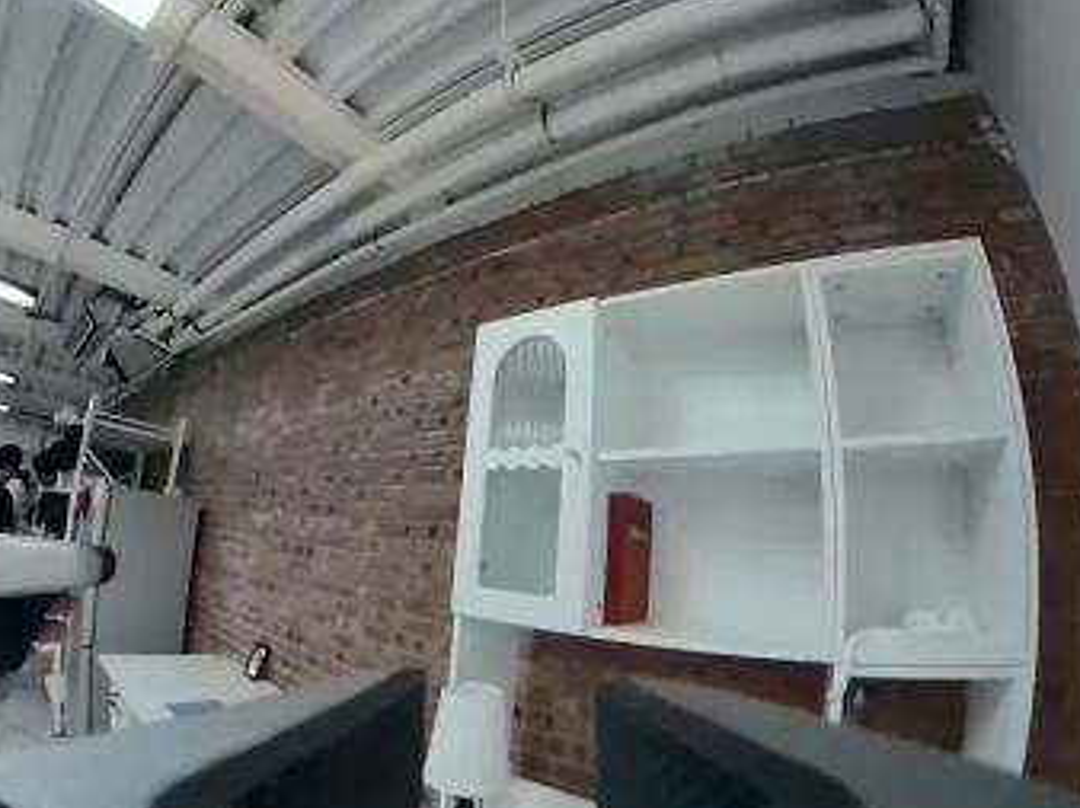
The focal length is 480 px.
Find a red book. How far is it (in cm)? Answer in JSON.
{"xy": [627, 560], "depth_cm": 90.9}
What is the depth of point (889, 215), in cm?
92.9
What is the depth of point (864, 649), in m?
0.578
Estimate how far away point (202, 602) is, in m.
2.258
